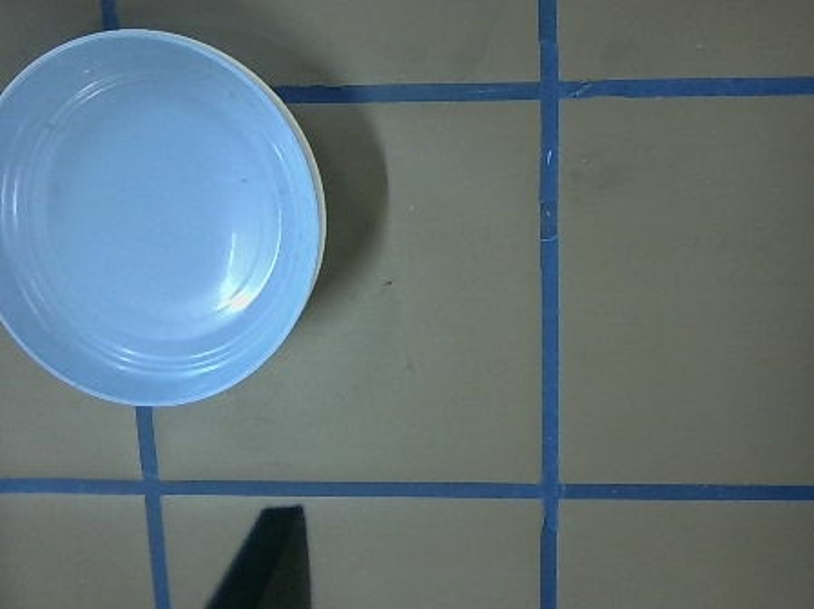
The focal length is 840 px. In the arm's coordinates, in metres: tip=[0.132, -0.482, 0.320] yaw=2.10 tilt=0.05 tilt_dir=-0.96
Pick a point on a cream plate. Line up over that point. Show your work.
Cream plate: at (318, 243)
Where the gripper would land: (551, 260)
Error right in the image ~ -0.123 m
Error up in the image ~ 0.017 m
Image right, in the arm's axes = (cos(yaw), sin(yaw)) = (cos(2.10), sin(2.10)) = (-0.505, 0.863)
Image up, in the arm's axes = (-sin(yaw), cos(yaw)) = (-0.863, -0.505)
Move = error right * image right + error up * image up = -0.123 * (-0.505, 0.863) + 0.017 * (-0.863, -0.505) = (0.047, -0.115) m
New position = tip + move = (0.132, -0.482) + (0.047, -0.115) = (0.179, -0.597) m
Distance to move = sqrt(0.047**2 + (-0.115)**2) = 0.124 m
Already lined up (within 0.02 m)? 0.124 >= 0.02, so no
